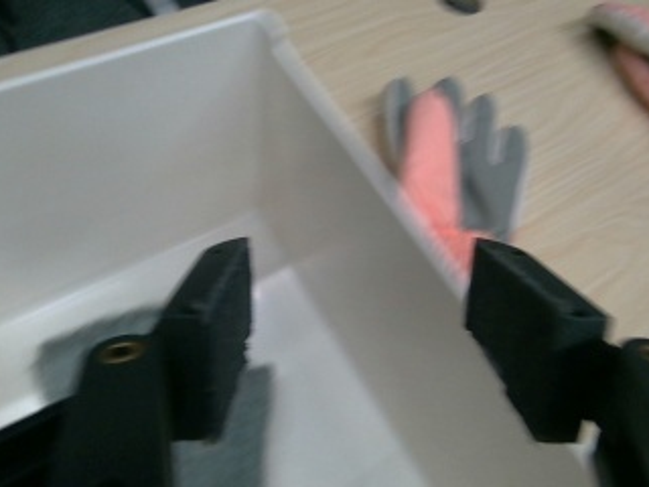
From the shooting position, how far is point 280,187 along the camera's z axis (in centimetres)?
24.8

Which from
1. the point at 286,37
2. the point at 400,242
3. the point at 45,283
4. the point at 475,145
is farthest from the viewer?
the point at 286,37

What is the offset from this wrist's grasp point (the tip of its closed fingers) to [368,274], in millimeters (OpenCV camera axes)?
(11, 7, 94)

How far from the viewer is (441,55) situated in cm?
40.2

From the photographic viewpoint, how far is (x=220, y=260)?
0.289 feet

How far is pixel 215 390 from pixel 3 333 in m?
0.24

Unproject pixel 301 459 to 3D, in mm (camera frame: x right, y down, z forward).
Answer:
(-13, 118, 239)

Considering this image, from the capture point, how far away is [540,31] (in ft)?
1.44

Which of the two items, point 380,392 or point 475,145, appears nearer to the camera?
point 380,392

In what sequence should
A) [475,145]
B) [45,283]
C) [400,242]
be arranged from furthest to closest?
[475,145], [45,283], [400,242]

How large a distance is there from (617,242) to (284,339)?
0.26 metres

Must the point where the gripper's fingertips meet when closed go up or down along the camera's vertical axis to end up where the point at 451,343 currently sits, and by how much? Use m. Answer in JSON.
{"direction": "down", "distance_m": 0.032}

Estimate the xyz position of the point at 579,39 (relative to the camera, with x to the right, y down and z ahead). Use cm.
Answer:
(25.6, -20.5, 44.0)

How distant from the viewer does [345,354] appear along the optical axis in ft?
0.87

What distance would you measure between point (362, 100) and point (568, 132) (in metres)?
0.18

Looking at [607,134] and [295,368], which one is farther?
[607,134]

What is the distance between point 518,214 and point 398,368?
15.4 centimetres

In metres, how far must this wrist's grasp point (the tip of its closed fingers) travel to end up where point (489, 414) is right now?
0.10

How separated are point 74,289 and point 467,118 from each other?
11.63 inches

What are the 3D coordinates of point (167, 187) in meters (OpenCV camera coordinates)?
(-0.083, -0.029, 0.231)

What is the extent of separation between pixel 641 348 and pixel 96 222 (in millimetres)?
229

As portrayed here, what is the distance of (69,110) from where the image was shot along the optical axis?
0.545 feet

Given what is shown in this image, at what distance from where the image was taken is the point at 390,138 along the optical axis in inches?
12.64

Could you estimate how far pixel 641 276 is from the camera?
324mm

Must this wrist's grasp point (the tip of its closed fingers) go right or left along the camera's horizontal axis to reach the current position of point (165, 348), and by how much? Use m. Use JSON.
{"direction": "left", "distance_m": 0.034}

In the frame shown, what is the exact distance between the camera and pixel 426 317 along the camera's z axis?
0.18m

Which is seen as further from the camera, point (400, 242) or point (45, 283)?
point (45, 283)
